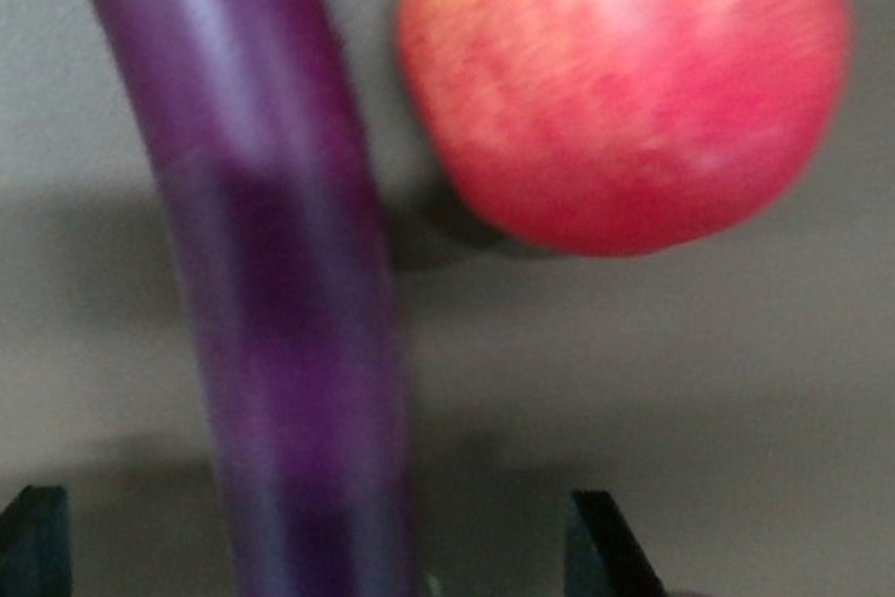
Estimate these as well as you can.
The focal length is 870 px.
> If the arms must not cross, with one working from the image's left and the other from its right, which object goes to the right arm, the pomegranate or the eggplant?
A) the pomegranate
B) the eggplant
A
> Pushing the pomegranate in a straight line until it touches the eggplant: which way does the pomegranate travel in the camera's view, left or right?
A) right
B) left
B
